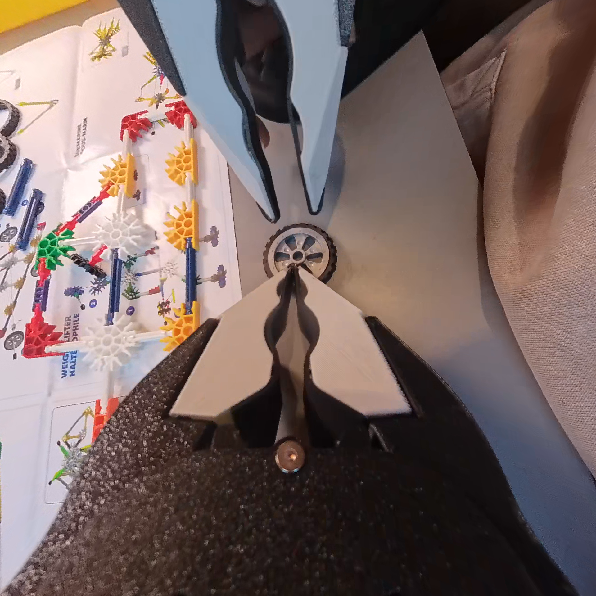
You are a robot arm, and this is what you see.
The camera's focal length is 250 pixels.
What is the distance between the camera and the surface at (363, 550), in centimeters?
4.0

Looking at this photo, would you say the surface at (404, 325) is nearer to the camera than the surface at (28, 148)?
yes

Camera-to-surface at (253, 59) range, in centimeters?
18.1

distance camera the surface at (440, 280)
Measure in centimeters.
14.2

